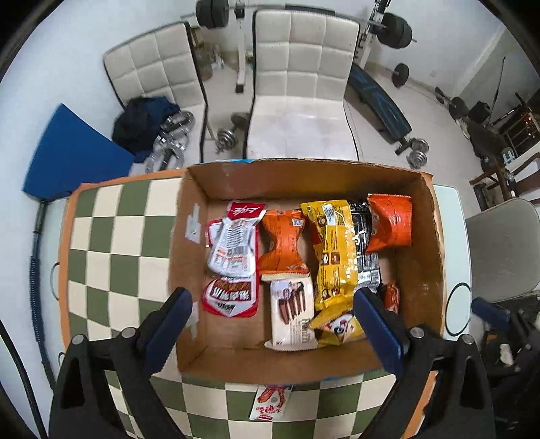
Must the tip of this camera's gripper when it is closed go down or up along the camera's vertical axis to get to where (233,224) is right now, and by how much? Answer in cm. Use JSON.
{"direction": "up", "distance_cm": 4.3}

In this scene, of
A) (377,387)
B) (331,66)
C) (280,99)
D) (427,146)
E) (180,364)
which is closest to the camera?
(180,364)

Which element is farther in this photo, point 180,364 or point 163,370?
point 163,370

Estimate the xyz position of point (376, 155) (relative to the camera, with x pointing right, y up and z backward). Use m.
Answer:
(0.728, 0.511, -1.239)

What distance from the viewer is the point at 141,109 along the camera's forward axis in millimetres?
634

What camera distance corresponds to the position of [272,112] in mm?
765

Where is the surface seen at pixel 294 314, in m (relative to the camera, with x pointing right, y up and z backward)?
(0.031, -0.118, -0.271)

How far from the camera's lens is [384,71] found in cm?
147.2

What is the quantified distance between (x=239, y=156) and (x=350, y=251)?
1046 millimetres

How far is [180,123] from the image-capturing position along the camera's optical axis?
731mm

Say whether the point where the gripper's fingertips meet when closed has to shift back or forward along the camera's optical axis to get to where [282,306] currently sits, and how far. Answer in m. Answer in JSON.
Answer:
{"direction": "forward", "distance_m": 0.140}

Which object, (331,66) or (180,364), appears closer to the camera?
(180,364)

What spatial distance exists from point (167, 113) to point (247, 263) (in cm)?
82.4

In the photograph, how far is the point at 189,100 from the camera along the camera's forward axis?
2.456ft

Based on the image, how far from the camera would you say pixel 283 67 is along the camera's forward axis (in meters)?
0.653

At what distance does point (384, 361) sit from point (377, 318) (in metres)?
0.022

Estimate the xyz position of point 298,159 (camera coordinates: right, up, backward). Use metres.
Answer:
(0.032, 0.084, -0.236)

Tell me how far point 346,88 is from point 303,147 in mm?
1228

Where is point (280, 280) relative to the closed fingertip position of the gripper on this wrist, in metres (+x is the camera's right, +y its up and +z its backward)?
(0.013, -0.035, -0.149)

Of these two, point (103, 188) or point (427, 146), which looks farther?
point (427, 146)

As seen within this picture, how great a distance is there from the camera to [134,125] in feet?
2.078

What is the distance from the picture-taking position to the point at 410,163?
123.1cm

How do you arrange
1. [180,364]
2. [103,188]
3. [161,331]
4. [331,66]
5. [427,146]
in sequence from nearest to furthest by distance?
[161,331]
[180,364]
[103,188]
[331,66]
[427,146]

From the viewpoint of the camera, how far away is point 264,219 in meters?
0.303

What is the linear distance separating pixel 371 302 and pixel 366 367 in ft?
0.530

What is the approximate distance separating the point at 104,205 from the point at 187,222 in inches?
10.72

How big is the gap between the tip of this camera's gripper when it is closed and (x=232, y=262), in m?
0.153
